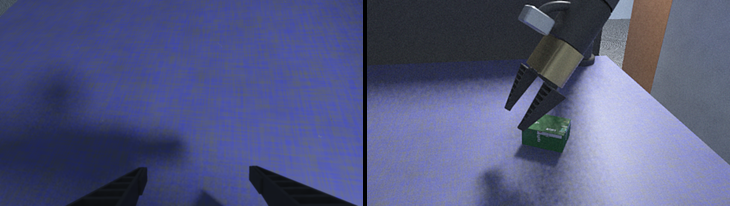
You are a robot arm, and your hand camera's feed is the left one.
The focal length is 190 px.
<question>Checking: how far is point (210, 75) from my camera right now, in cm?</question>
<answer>Its depth is about 28.1 cm.</answer>
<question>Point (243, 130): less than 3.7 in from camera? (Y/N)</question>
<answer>N.</answer>
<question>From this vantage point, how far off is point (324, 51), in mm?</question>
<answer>The camera is 276 mm from point (324, 51).</answer>
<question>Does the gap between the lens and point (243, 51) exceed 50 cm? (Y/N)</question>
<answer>N.</answer>
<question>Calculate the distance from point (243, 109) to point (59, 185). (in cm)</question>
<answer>Estimated: 24.4 cm.</answer>
